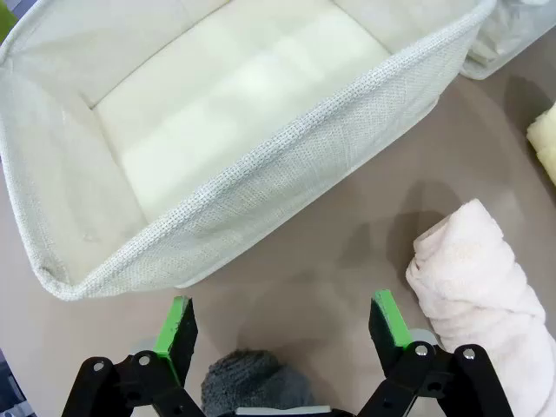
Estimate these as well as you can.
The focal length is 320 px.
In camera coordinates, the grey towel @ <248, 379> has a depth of 177mm.
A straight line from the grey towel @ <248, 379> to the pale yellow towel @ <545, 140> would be 284mm long.
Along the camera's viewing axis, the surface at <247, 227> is 179mm out.
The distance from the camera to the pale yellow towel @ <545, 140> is 183mm.
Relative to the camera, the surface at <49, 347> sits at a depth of 257mm.
